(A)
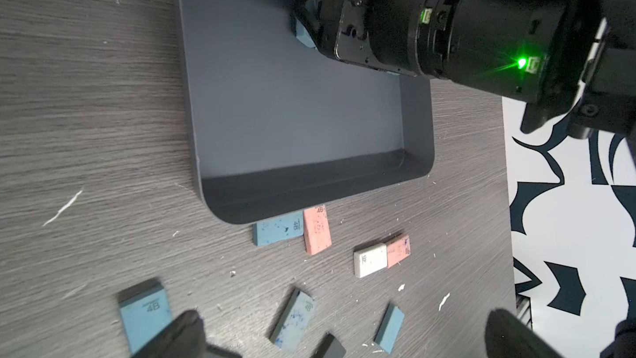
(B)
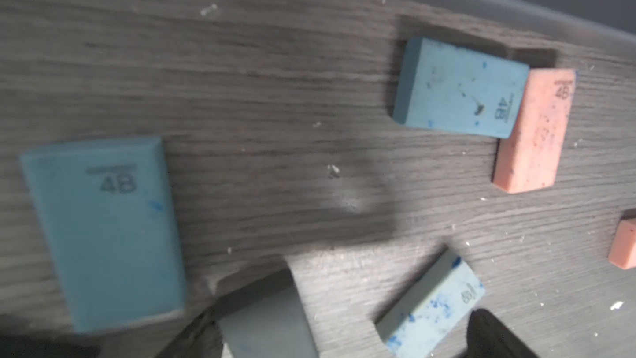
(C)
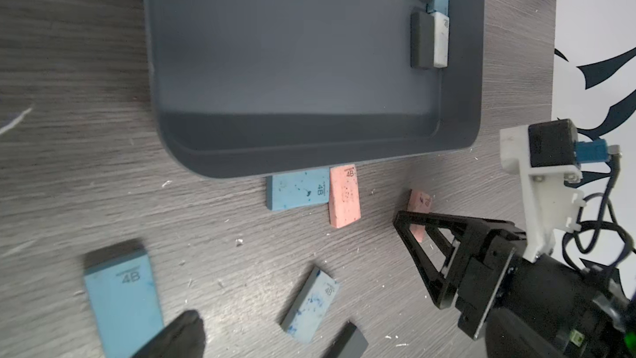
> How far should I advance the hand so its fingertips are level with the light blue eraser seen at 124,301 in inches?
1.4 inches
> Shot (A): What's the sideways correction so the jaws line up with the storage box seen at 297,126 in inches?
Left 1.5 inches
